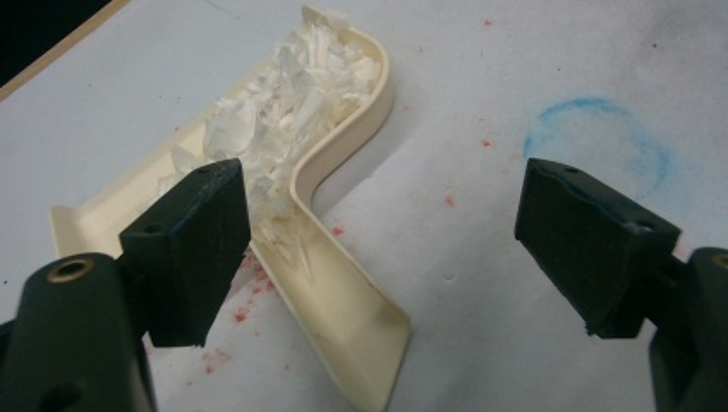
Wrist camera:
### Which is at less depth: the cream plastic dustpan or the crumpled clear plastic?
The cream plastic dustpan.

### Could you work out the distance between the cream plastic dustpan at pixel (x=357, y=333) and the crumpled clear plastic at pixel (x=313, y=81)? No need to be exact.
10 cm.

